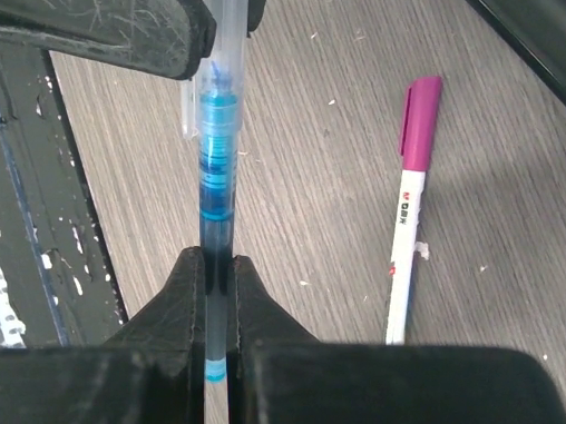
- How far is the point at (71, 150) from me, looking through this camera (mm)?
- 314 mm
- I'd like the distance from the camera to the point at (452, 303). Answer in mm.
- 233 mm
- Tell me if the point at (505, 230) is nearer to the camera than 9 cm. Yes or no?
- No
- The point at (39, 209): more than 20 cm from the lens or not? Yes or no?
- Yes
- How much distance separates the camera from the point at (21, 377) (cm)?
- 3.1 cm
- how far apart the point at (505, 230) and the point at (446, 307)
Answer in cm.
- 4.4 cm
